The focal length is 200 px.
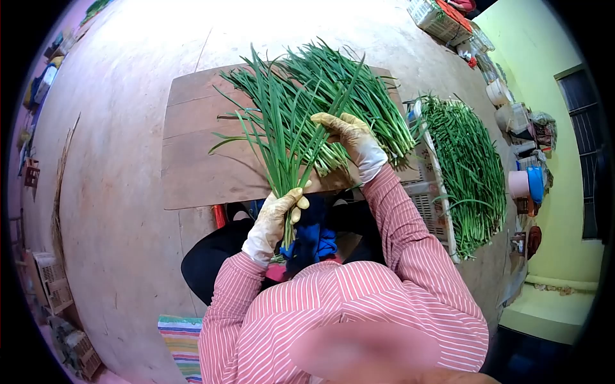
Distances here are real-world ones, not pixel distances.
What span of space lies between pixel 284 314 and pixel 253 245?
15.2cm

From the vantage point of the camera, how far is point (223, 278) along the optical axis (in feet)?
1.08

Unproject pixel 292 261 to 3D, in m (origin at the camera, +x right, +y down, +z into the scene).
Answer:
(-0.061, 0.238, 0.668)

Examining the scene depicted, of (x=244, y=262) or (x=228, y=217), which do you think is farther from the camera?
(x=228, y=217)

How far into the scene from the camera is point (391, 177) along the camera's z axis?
1.096 ft

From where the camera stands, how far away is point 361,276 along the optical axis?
262 millimetres

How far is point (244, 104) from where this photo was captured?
0.48m

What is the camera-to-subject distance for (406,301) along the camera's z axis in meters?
0.20

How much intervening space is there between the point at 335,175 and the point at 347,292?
1.103 ft

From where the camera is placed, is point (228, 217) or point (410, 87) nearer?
point (228, 217)

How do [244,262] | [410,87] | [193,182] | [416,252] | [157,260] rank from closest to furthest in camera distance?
[416,252] < [244,262] < [193,182] < [157,260] < [410,87]

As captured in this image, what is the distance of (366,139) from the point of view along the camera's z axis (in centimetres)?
32.9

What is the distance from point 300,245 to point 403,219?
0.41 meters

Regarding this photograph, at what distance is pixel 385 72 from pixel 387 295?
73.4cm

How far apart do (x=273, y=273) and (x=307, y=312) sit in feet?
1.69

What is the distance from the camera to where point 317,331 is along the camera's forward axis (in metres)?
0.19

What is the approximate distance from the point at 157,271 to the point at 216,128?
81.9 centimetres

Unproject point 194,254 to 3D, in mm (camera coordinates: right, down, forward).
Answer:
(-256, 131, 366)

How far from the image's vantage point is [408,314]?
178 mm

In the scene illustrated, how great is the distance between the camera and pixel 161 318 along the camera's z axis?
2.120 ft

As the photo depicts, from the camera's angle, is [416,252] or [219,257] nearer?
[416,252]

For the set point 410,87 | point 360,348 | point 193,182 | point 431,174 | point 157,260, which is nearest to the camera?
point 360,348

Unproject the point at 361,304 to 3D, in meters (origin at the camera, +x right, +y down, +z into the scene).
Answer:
(0.065, 0.139, 0.214)
